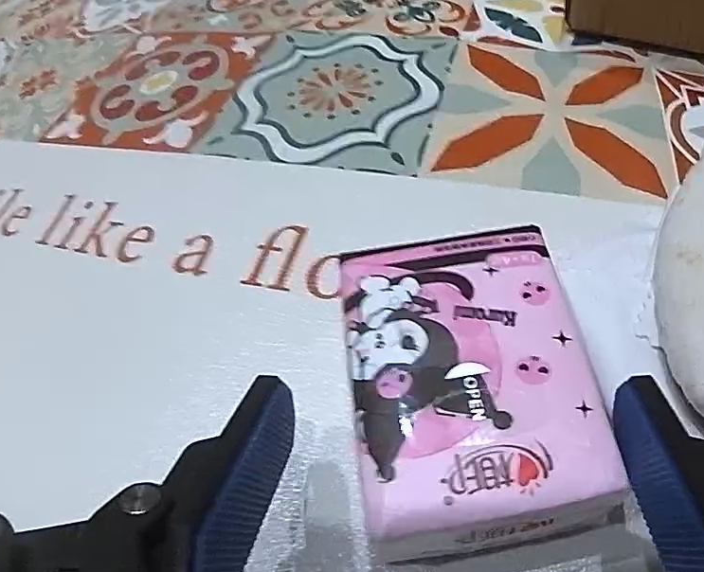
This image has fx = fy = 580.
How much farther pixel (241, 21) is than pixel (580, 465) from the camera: 19 centimeters.
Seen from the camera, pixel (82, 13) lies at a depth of 34 centimeters.
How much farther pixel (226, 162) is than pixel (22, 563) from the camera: 14 centimeters.
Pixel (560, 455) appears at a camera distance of 10 centimeters.
